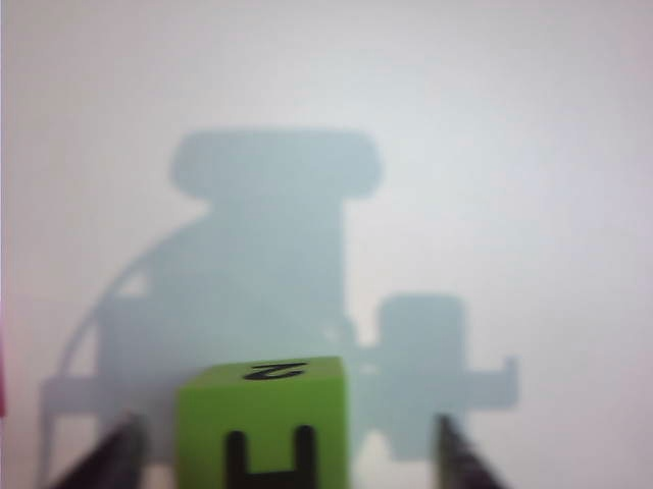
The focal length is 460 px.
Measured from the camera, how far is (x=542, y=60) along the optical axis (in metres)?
0.20

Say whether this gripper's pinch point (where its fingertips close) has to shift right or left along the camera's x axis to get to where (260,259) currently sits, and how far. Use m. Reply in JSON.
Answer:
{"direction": "left", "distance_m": 0.021}

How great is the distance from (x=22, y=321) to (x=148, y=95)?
0.344 ft

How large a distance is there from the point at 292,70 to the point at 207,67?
0.04 metres

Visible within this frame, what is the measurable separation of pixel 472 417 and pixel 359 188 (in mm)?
103

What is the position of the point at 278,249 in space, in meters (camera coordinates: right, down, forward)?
(-0.022, 0.003, 0.191)

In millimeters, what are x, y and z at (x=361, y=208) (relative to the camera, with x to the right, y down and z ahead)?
(12, -15, 194)

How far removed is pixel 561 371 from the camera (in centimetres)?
18.9

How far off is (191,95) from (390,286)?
0.381 feet

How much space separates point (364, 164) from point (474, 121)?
0.05 metres

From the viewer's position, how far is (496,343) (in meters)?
0.19

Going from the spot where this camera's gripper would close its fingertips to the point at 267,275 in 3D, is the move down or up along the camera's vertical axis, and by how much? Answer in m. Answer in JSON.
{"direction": "up", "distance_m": 0.024}

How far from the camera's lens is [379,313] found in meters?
0.19

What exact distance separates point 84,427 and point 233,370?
0.222ft

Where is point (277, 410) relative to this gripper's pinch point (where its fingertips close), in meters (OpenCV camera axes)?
(-0.007, 0.012, 0.041)

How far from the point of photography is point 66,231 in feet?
0.62

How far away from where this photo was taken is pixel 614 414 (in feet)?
0.62

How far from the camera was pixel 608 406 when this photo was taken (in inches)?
7.42

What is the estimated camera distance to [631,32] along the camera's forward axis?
0.20m

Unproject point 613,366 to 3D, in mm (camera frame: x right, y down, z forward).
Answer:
(115, 50, 190)

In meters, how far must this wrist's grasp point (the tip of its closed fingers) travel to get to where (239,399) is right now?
0.05

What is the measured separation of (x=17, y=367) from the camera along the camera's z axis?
0.18m
